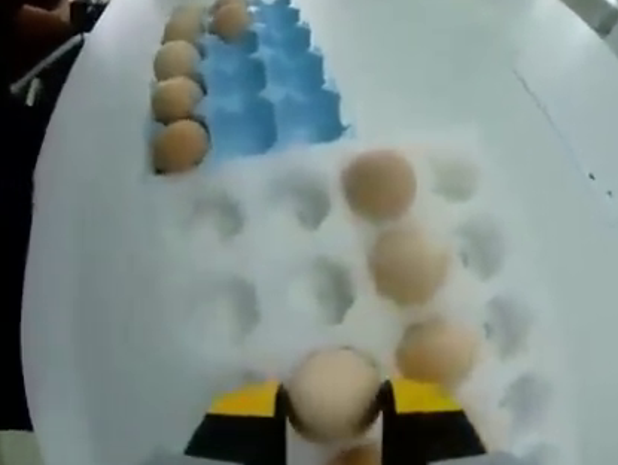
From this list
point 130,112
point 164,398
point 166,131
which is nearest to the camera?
point 164,398

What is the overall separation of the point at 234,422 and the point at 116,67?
1.228ft

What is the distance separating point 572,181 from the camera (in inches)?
9.01

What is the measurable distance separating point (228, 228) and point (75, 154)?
0.649 feet

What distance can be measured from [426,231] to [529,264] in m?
0.09

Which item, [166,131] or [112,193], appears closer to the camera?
[166,131]

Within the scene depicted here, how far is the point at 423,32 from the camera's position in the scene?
30.4cm

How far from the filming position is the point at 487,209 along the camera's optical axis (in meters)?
0.19

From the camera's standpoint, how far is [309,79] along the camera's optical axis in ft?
0.75

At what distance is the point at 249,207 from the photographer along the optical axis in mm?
178

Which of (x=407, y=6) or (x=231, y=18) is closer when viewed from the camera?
(x=231, y=18)

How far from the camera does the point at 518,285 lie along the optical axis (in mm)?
168

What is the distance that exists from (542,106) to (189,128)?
36.7cm

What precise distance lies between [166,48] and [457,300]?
0.28 metres

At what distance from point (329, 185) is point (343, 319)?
7.7 cm

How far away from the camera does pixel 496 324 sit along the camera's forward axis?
0.16 meters

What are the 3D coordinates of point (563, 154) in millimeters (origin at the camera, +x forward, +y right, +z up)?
(241, 265, 85)

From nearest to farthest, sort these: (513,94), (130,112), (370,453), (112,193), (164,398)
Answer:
(370,453), (164,398), (112,193), (130,112), (513,94)

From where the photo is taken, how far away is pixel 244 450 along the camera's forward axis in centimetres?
6.2

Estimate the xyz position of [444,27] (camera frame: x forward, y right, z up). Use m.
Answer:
(0.316, 0.170, 0.269)

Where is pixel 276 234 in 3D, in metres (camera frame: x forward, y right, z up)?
(0.171, -0.018, -0.001)

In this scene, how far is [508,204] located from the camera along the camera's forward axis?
191mm
